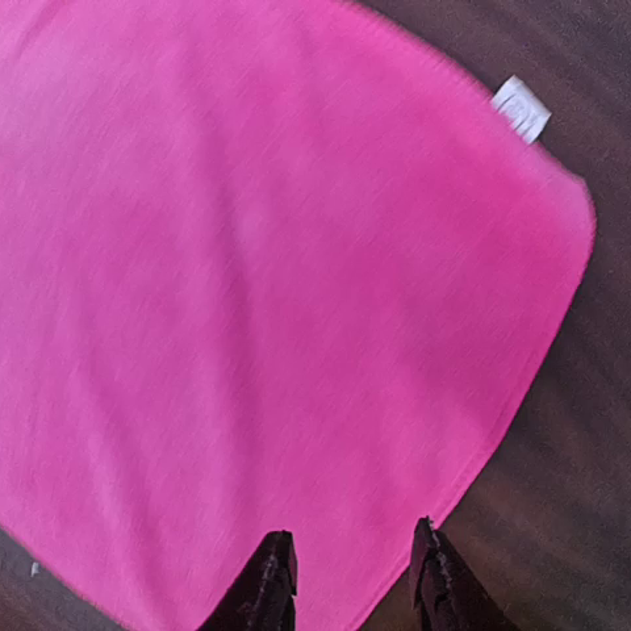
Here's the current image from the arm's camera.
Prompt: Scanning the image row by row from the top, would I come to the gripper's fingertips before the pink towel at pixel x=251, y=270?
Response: No.

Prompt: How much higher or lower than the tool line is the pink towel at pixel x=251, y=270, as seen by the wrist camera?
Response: 34 mm up.

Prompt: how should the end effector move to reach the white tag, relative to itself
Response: 78 mm right, then 99 mm up, then 133 mm forward.

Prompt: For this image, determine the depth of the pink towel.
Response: 168 mm.

